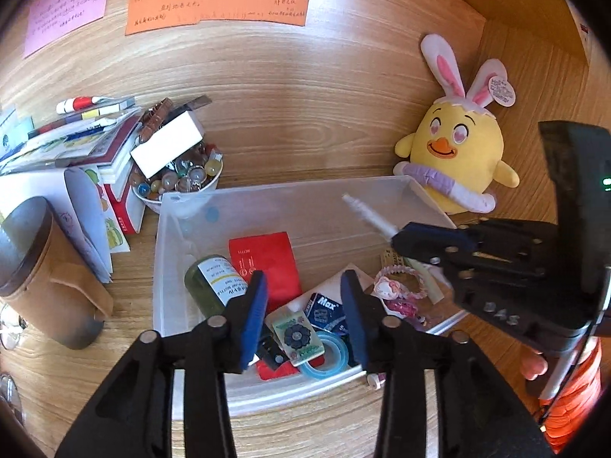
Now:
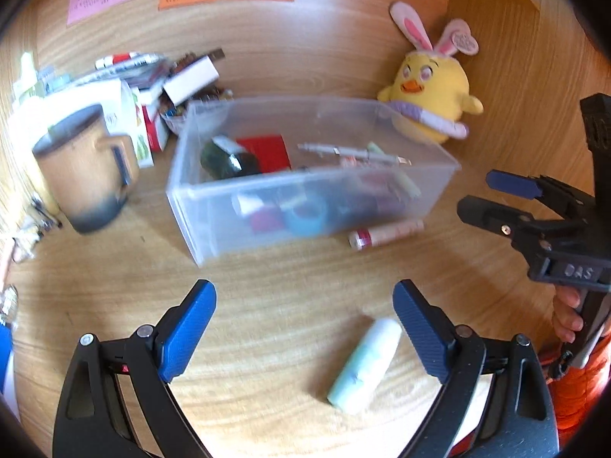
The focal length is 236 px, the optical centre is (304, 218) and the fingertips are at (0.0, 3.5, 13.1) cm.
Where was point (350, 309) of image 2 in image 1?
[365, 448]
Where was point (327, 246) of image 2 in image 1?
[344, 387]
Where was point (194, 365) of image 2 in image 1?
out of view
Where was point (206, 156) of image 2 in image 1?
[191, 278]
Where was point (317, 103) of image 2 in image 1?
[331, 187]
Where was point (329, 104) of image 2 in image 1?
[345, 186]
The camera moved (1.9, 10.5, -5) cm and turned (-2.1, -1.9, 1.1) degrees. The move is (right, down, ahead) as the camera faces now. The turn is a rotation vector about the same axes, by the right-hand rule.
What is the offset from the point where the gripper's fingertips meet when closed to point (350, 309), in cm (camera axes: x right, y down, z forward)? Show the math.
In image 1: (365, 448)
Lens distortion: too large to triangulate
Estimated depth ≈ 16.7 cm
Right of the camera ≈ 3.5 cm
Down from the camera ≈ 7.0 cm
From the fingertips = (right, down, depth) - fingertips = (3.5, 7.0, 16.7) - (0.0, 3.5, 13.1) = (3.5, 3.5, 3.6) cm
Between the fingers? no
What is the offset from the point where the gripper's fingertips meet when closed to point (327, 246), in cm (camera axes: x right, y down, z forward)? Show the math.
In image 1: (344, 387)
Lens distortion: too large to triangulate
Estimated depth ≈ 20.6 cm
Right of the camera = (x - centre x) × depth / focal length = (327 - 304) × 20.6 / 236 = 2.0 cm
Down from the camera = (y - centre y) × depth / focal length = (246 - 218) × 20.6 / 236 = 2.4 cm
From the fingertips = (right, down, depth) - fingertips = (2.0, 2.4, 20.6) - (0.0, 3.5, 13.1) = (2.0, -1.1, 7.5) cm
Between the fingers? no
